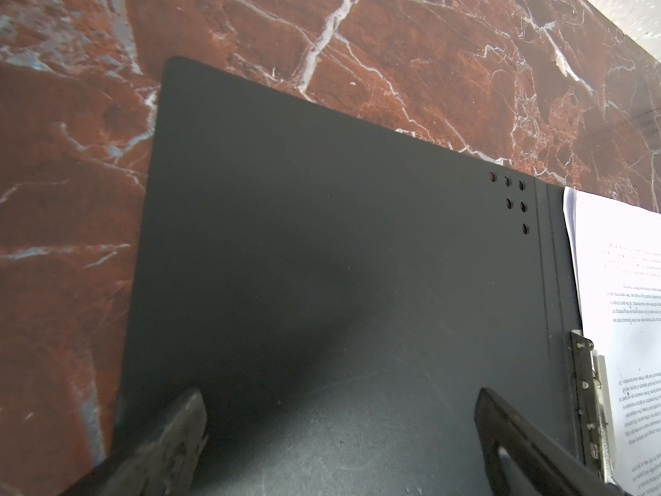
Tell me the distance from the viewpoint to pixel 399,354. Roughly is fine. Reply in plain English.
Pixel 399,354 appears at a camera distance of 13cm.
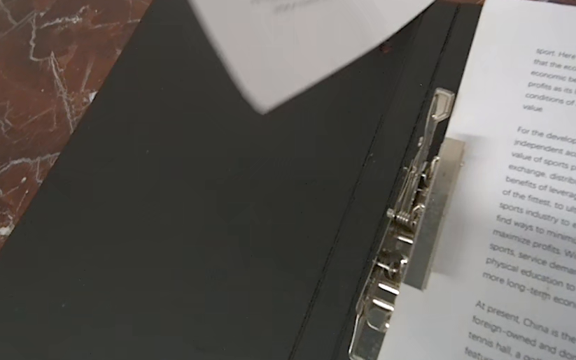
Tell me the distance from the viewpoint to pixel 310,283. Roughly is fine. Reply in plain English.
Pixel 310,283 appears at a camera distance of 25cm.
